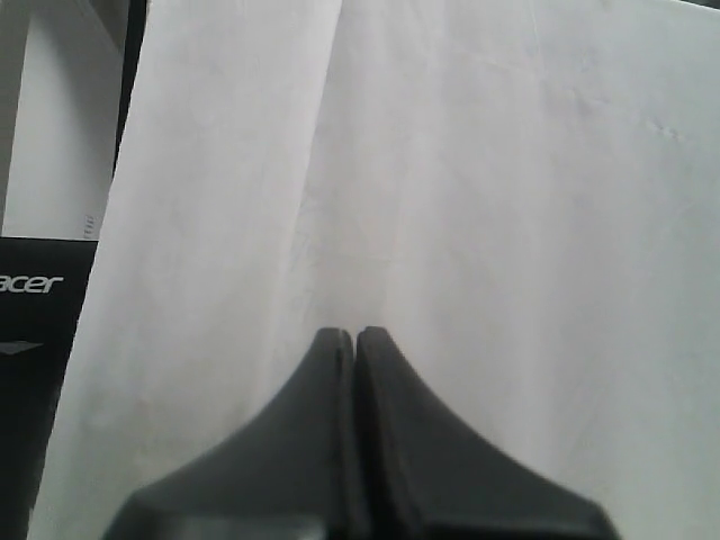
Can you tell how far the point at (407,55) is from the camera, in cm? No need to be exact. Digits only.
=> 61
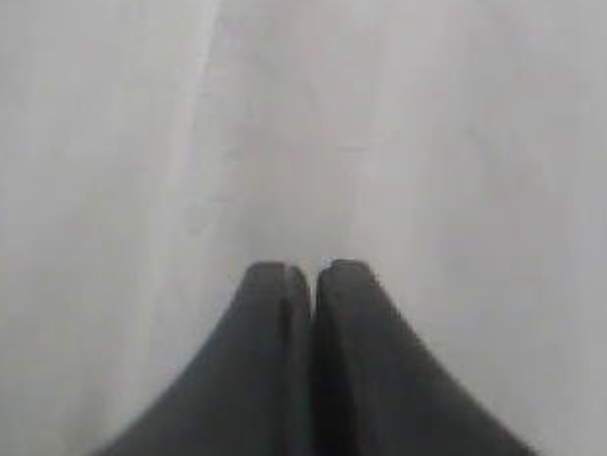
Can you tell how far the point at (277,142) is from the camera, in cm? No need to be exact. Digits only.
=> 61
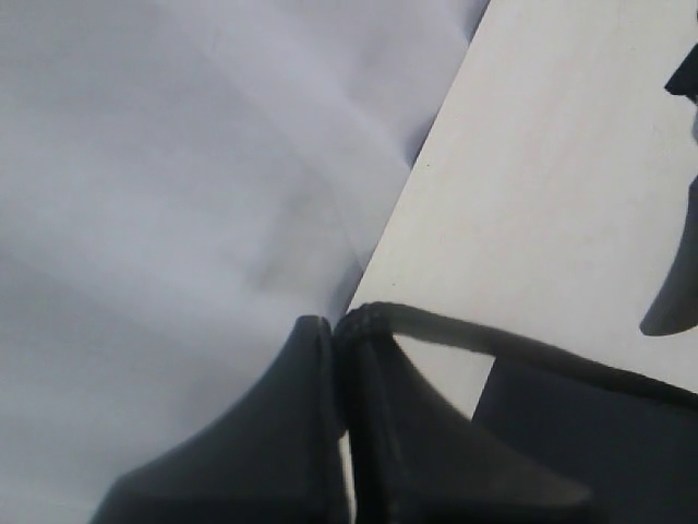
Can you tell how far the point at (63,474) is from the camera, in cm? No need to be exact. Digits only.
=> 39
